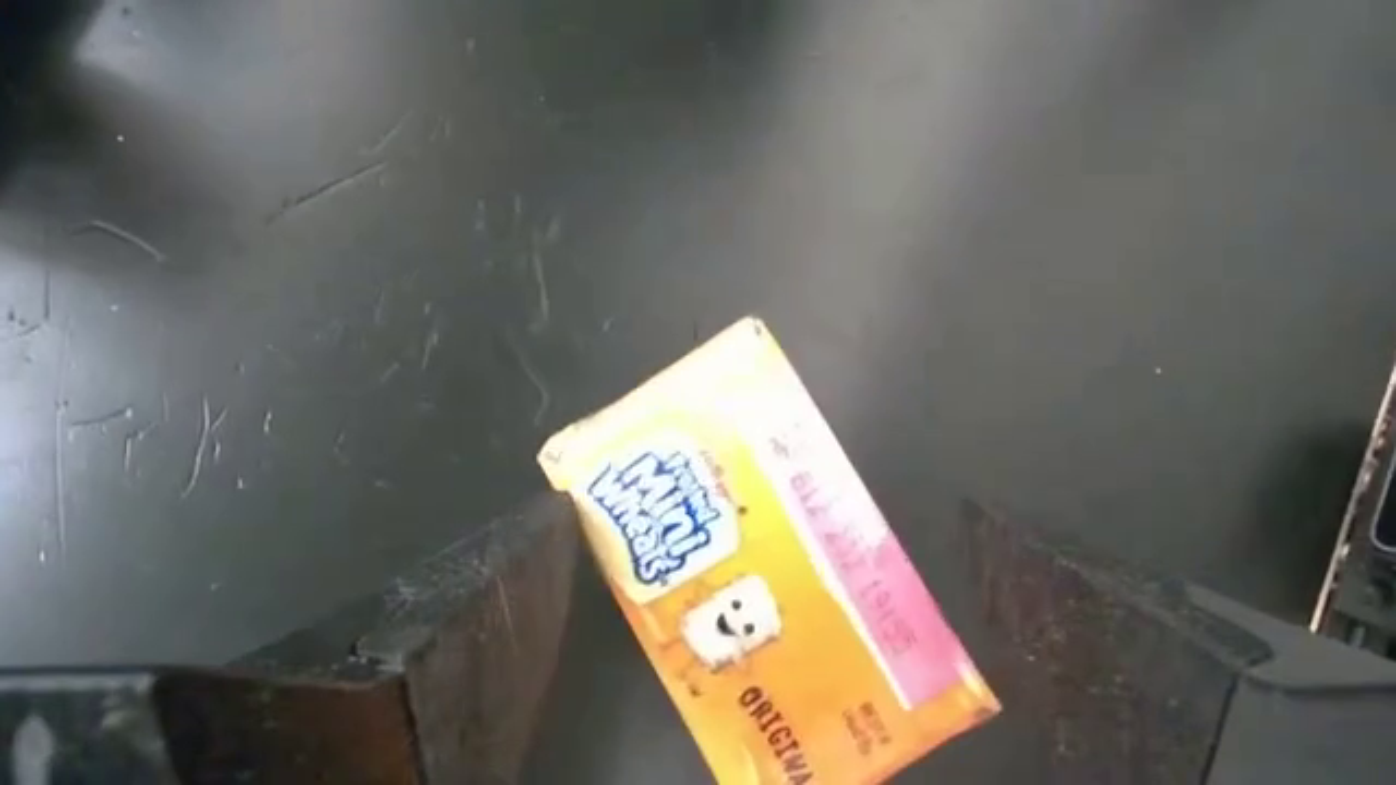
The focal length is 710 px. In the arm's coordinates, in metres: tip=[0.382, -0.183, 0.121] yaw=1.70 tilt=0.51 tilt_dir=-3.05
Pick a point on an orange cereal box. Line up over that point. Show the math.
Orange cereal box: pixel (812, 663)
Where the gripper would land: (769, 522)
Gap right in the image ≈ 0.006 m
Gap up in the image ≈ -0.021 m
Image right, in the arm's axes = (cos(yaw), sin(yaw)) = (cos(1.70), sin(1.70)) = (-0.129, 0.992)
Image up, in the arm's axes = (-sin(yaw), cos(yaw)) = (-0.992, -0.129)
Move = gap right × image right + gap up × image up = 0.006 × (-0.129, 0.992) + (-0.021) × (-0.992, -0.129) = (0.020, 0.009) m
Goal = tip + move = (0.382, -0.183) + (0.020, 0.009) = (0.402, -0.174) m
Distance to move = √(0.020² + 0.009²) = 0.022 m
Already lined up (within 0.02 m)? 0.022 ≥ 0.02, so no
